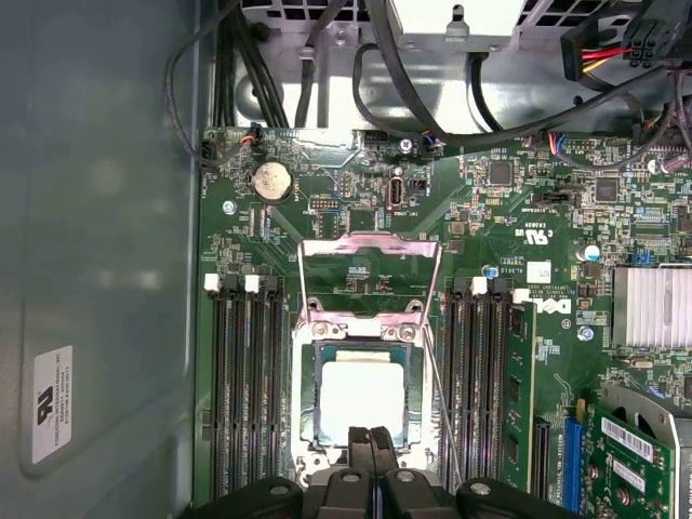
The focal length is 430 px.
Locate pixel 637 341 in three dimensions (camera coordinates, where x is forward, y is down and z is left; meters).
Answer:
(0.220, 0.040, -0.151)

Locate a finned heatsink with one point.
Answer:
(652, 306)

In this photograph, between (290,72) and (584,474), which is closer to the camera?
(584,474)

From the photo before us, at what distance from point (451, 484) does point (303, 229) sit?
0.159 meters

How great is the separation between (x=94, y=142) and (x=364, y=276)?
0.455 ft

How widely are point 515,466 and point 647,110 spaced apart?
207 mm

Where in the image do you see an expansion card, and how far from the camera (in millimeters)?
(633, 454), 180 millimeters

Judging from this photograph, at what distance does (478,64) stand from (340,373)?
187mm

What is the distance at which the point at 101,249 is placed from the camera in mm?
146

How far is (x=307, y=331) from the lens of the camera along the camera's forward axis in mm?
229

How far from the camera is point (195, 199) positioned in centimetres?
22.9

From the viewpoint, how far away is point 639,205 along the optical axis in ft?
0.756

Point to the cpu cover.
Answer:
(370, 240)

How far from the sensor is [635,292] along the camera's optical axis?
220mm

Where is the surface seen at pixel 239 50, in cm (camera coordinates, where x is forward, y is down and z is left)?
(24.3, -12.3, 6.1)

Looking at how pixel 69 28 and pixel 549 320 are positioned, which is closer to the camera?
pixel 69 28

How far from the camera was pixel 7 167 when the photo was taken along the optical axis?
0.104 metres

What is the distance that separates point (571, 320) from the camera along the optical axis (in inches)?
9.09

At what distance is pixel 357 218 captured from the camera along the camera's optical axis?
9.12 inches

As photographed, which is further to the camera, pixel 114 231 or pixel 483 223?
pixel 483 223
